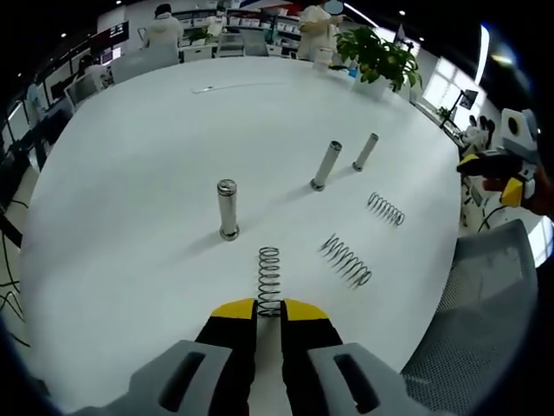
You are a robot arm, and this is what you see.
**Range to the white table at pixel (130,172)?**
172 millimetres

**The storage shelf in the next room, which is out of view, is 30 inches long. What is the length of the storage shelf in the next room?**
The storage shelf in the next room is 30 inches long.

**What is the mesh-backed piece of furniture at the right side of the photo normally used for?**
It is normally used for sitting.

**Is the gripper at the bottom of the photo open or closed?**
Nearly closed.

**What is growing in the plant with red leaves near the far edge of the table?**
The plant's leaves are green, not red.

**Depth estimate for the spring at pixel (269,275), please.**
138 millimetres

